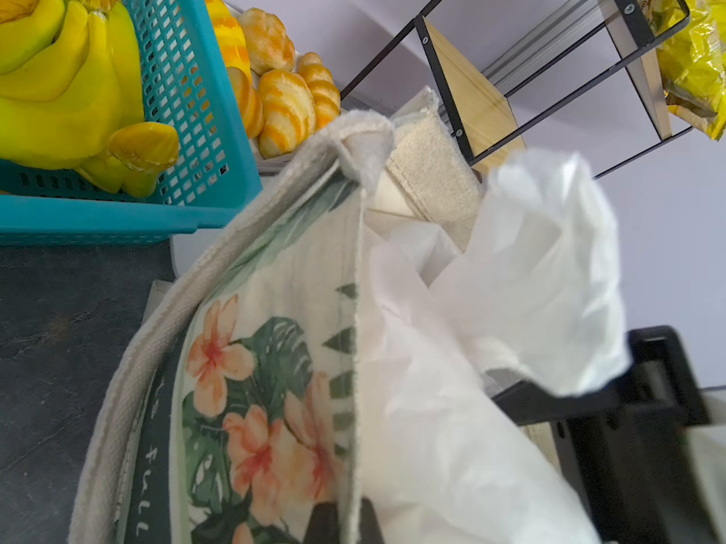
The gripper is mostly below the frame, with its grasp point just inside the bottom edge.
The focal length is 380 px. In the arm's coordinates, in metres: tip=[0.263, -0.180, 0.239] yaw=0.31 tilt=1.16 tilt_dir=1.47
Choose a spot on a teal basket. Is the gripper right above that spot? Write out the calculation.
Teal basket: pixel (56, 209)
Going straight down, the gripper lands at: (85, 541)
Gap right in the image ≈ -0.077 m
Gap up in the image ≈ 0.131 m
Image right, in the arm's axes = (cos(yaw), sin(yaw)) = (cos(0.31), sin(0.31)) = (0.952, 0.305)
Image up, in the arm's axes = (-sin(yaw), cos(yaw)) = (-0.305, 0.952)
Move = gap right × image right + gap up × image up = -0.077 × (0.952, 0.305) + 0.131 × (-0.305, 0.952) = (-0.113, 0.101) m
New position = tip + move = (0.263, -0.180) + (-0.113, 0.101) = (0.150, -0.079) m
Length of the move = √((-0.113)² + 0.101²) = 0.152 m
Lined up (within 0.02 m)? 0.152 ≥ 0.02, so no
